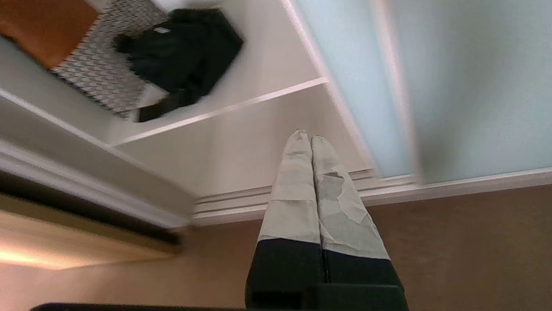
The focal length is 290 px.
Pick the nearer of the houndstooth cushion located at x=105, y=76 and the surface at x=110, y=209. the houndstooth cushion located at x=105, y=76
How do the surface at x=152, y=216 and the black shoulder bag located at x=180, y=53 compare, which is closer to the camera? the black shoulder bag located at x=180, y=53
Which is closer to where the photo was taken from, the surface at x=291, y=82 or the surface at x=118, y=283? the surface at x=291, y=82
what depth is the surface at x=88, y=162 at 35.6 in
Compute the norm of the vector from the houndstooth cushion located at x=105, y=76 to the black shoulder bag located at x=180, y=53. 9.8 in
